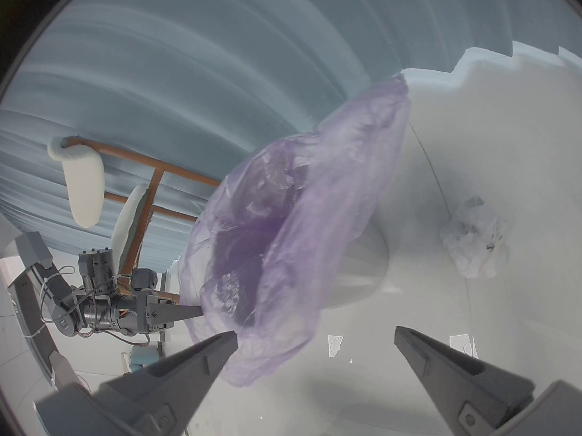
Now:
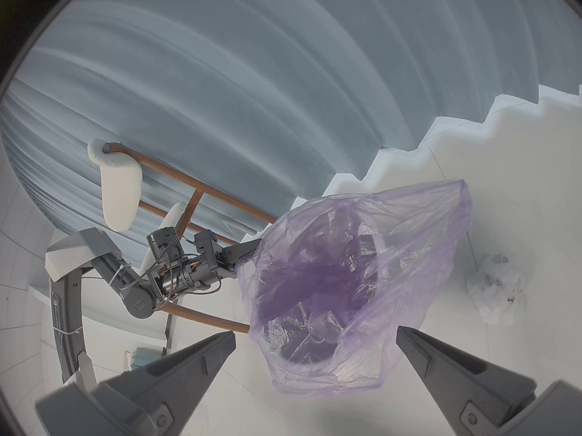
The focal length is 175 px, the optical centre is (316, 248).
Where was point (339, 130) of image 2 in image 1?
[295, 86]
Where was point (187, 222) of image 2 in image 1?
[150, 207]
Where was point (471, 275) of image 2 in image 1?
[444, 225]
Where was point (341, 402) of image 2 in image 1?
[322, 369]
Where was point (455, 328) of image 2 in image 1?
[431, 283]
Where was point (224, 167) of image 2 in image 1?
[183, 142]
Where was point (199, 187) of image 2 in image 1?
[160, 167]
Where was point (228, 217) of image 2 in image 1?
[195, 195]
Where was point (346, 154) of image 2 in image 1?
[306, 111]
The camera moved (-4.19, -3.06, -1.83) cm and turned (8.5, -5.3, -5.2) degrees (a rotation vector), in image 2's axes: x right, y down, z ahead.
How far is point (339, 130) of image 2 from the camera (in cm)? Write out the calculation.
In image 1: (295, 86)
Lens distortion: too large to triangulate
Depth ≈ 40.0 cm
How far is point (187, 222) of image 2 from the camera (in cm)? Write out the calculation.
In image 1: (150, 207)
Lens distortion: too large to triangulate
Depth ≈ 50.6 cm
